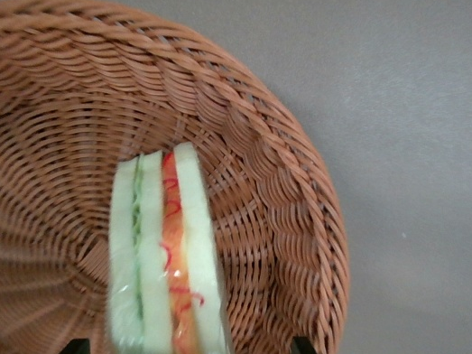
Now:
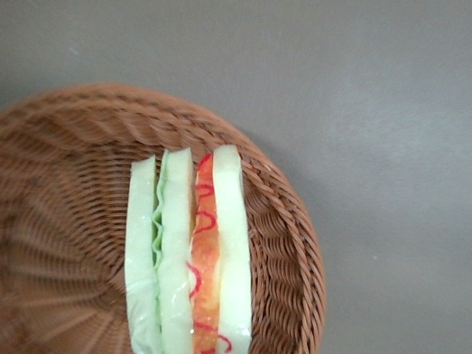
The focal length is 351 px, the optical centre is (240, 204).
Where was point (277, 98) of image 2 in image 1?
[287, 30]
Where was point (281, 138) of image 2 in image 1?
[291, 82]
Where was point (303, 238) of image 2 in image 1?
[322, 206]
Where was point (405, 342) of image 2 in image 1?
[441, 338]
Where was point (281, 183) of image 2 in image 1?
[293, 132]
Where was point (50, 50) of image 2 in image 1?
out of view
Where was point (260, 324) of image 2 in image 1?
[263, 315]
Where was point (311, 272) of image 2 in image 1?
[332, 250]
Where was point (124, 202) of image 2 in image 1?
[93, 165]
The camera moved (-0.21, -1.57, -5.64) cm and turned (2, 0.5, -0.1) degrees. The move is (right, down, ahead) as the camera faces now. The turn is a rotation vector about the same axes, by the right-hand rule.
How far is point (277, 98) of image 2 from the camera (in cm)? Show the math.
Same point in image 1: (287, 30)
Lens distortion: small
Corrected for the turn = (287, 30) rotated by (-2, -0.5, 0.1) degrees = (283, 45)
Shift in y = 45 - 98 = -53 px
Pixels from centre = 45 - 204 = -159 px
Depth = (focal length × move down - pixels from centre × move ahead) / shift = (351 × (-1.57) - (-159) × (-5.64)) / (-53) = (-551.07 - 896.76) / (-53) = -1447.83 / (-53) = 27.3 cm
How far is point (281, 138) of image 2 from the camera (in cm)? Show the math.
Same point in image 1: (291, 82)
Lens distortion: small
Corrected for the turn = (291, 82) rotated by (-2, -0.5, 0.1) degrees = (288, 96)
Shift in y = 96 - 138 = -42 px
Pixels from centre = 96 - 204 = -108 px
Depth = (focal length × move down - pixels from centre × move ahead) / shift = (351 × (-1.57) - (-108) × (-5.64)) / (-42) = (-551.07 - 609.12) / (-42) = -1160.19 / (-42) = 27.6 cm
